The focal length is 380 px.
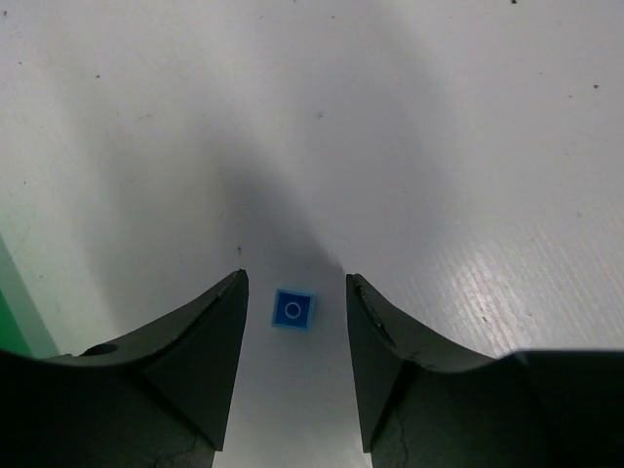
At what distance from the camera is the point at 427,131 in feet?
0.535

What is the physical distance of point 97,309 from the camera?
0.174 meters

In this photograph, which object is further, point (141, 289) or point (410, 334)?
point (141, 289)

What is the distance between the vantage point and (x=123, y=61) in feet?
0.580

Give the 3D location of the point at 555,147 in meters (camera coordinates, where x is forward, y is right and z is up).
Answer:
(0.158, 0.102, 0.037)

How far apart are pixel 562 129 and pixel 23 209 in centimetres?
24.4

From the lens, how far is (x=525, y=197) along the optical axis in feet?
0.520

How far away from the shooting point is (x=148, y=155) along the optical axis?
0.571 feet

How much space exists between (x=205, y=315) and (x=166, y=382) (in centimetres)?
3.1

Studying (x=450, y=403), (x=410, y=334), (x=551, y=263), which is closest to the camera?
(x=450, y=403)

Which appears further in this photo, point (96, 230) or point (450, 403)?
point (96, 230)

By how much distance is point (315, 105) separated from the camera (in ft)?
0.551

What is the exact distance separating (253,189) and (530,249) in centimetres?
12.1

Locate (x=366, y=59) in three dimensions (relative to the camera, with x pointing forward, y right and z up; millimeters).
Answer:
(167, 24, 77)

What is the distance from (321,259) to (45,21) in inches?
6.86

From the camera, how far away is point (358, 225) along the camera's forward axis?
0.540 ft

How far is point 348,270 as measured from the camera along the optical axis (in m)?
0.164

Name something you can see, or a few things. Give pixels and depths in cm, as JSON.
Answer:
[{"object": "tiny blue lego", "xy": [293, 308], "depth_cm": 15.8}]
